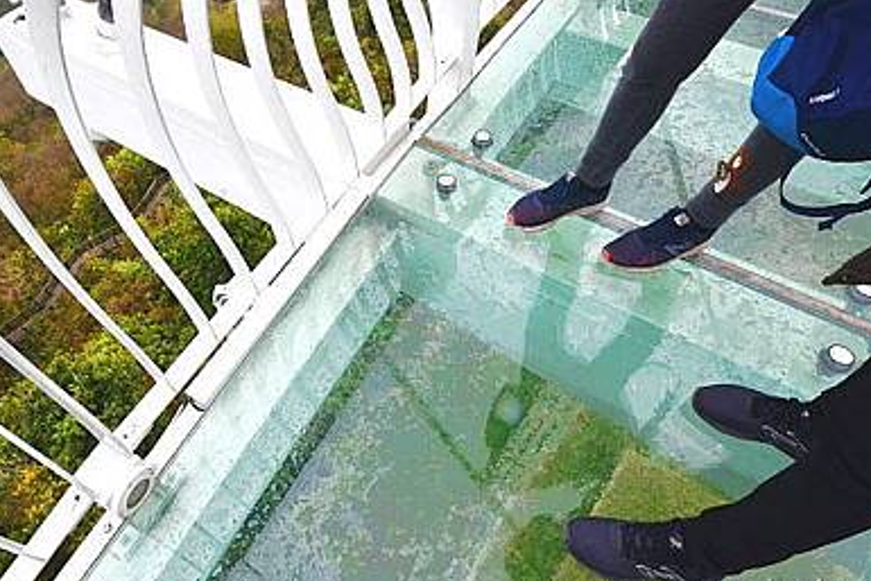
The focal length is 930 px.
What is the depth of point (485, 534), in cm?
148.0
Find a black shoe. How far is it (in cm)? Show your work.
Position in the image: (636, 552)
Opposite edges: (568, 536), (722, 575)
Size in the image = sqrt((722 - 568)**2 + (575 - 536)**2) = 159 px
Real size ~ 23.4 cm
Distance from the camera = focal length * real size / size in the image = 930 * 23.4 / 159 = 136.9 cm
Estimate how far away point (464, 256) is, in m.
1.768
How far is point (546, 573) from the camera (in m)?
1.432
